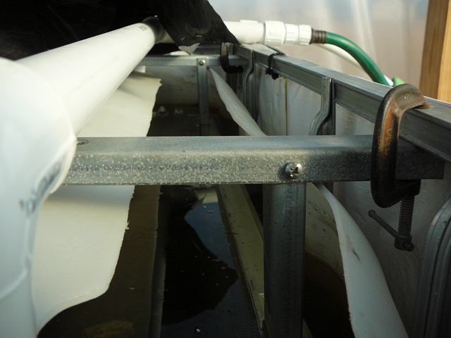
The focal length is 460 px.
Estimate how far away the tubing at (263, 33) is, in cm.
106.6
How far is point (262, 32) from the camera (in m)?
1.038
